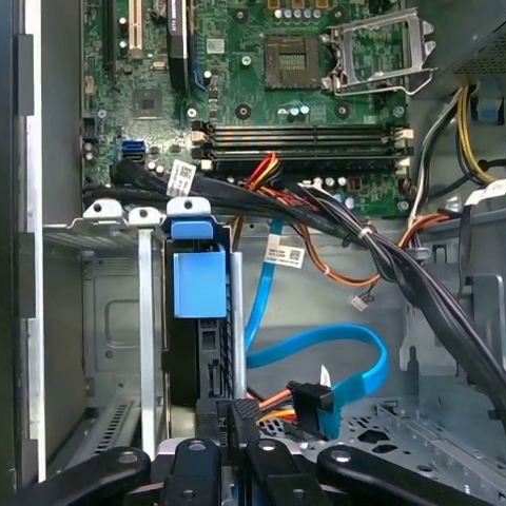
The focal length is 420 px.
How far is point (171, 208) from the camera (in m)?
0.167
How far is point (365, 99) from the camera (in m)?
0.316
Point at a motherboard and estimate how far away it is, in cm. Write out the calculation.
Position in the image: (211, 84)
Endpoints: (83, 108), (406, 108)
Size in pixels = 406 - 83 = 323 px
Real size: about 24.3 cm
Distance = focal length * real size / size in pixels = 420 * 24.3 / 323 = 31.6 cm
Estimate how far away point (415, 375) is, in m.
0.321
